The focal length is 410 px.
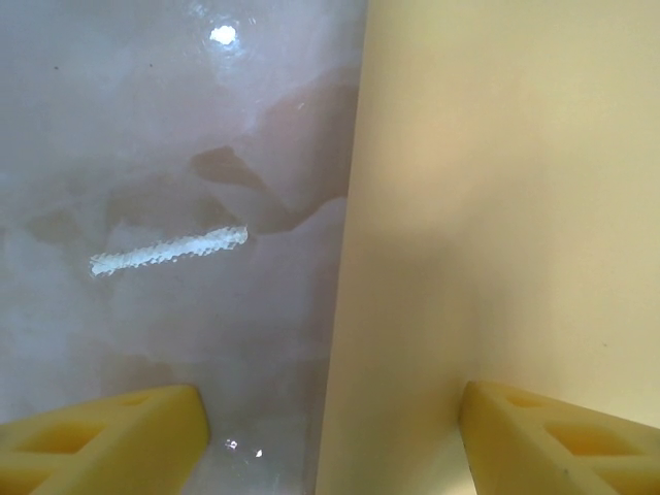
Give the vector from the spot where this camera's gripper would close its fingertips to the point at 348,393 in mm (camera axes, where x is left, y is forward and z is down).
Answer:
(-4, -11, -5)

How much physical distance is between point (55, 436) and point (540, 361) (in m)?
0.09

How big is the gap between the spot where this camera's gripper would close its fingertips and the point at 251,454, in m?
0.02

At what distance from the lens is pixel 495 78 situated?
77 millimetres

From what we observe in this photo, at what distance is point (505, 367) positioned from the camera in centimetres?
8.4

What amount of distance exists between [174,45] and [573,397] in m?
0.11

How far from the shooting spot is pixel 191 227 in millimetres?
79

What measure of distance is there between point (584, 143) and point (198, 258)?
0.262 ft

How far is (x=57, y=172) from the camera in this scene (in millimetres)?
76

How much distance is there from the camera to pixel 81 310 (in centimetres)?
8.0

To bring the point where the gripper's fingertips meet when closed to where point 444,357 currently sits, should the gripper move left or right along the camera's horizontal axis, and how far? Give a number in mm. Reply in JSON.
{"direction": "right", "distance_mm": 24}

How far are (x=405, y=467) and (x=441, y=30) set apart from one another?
0.09 metres

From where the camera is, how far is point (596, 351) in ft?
0.28

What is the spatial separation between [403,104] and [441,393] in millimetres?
59

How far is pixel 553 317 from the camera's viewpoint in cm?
8.3

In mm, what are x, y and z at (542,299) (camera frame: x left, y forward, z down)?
(-45, 82, 10)

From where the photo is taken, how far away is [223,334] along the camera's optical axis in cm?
8.2

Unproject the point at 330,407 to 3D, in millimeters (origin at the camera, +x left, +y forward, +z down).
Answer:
(-1, 84, 32)

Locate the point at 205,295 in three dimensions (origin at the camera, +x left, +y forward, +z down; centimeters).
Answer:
(2.3, 8.1, 0.9)

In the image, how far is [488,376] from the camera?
8.4 centimetres

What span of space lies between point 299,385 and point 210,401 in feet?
0.06
